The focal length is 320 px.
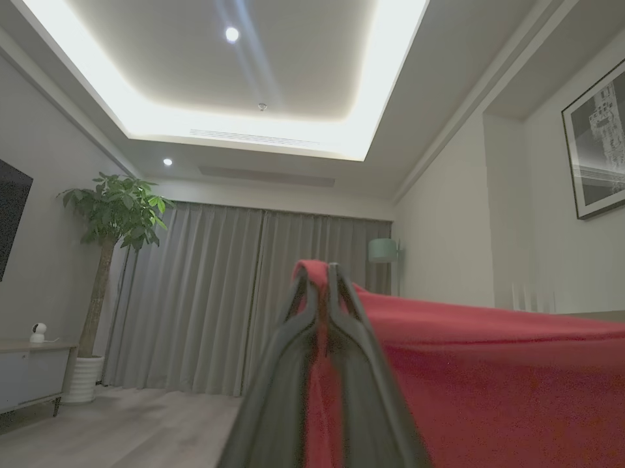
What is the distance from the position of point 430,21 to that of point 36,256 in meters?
3.04

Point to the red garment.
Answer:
(523, 377)

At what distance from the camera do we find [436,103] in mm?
2290

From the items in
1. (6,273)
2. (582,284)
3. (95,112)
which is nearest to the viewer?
(582,284)

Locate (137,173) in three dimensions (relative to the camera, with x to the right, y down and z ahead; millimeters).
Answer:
(-1970, -681, 3644)

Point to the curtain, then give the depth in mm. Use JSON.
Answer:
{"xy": [196, 299], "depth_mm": 3445}

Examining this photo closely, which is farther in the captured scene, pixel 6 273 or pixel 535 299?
pixel 6 273

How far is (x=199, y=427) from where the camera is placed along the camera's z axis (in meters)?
2.16

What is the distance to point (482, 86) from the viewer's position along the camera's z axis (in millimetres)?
1977

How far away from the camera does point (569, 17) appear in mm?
1358

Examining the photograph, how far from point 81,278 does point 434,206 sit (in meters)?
3.14

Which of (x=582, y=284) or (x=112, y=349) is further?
(x=112, y=349)

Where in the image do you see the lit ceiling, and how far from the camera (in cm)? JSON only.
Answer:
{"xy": [228, 71], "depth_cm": 242.0}

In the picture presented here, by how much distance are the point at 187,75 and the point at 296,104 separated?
2.816 ft

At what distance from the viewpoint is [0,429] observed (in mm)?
1753

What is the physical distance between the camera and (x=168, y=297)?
3437 mm

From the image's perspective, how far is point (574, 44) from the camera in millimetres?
1467

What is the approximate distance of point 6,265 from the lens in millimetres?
1974

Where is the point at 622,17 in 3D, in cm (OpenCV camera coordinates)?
(134.0, -94.3, 129.9)

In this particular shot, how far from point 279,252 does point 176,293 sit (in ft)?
3.94
